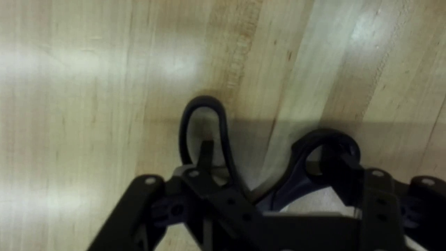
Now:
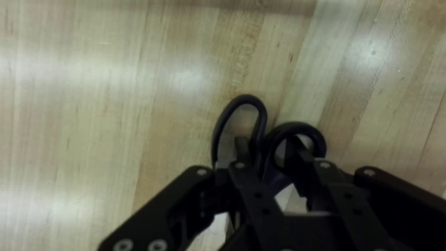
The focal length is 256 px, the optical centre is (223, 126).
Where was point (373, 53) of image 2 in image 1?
[376, 46]
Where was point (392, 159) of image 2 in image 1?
[397, 154]
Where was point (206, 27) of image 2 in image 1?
[197, 26]
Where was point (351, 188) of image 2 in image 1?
on the gripper
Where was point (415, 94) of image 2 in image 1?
[421, 86]
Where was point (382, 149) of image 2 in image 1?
[386, 145]
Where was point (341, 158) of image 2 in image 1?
hidden
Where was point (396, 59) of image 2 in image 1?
[401, 51]
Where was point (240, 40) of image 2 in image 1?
[235, 38]
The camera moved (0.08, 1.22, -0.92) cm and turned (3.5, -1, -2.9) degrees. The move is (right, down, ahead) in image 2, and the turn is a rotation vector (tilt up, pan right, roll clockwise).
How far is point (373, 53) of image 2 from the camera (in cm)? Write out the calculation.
In image 1: (376, 46)
Lens distortion: small
Without the rotation = (376, 46) rotated by (-3.5, 1, 2.9) degrees = (383, 70)
Parallax in y = 70 - 53 = 17 px
Pixels from centre = 70 - 126 = -56 px
Depth = (focal length × move down - pixels from centre × move ahead) / parallax = (256 × 1.22 - (-56) × (-0.92)) / 17 = (312.32 - 51.52) / 17 = 260.8 / 17 = 15.3 cm
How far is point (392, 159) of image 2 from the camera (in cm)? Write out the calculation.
In image 1: (397, 154)
Lens distortion: small
Without the rotation = (397, 154) rotated by (-3.5, 1, 2.9) degrees = (403, 180)
Parallax in y = 180 - 159 = 21 px
Pixels from centre = 180 - 126 = 54 px
Depth = (focal length × move down - pixels from centre × move ahead) / parallax = (256 × 1.22 - 54 × (-0.92)) / 21 = (312.32 - (-49.68)) / 21 = 362 / 21 = 17.2 cm
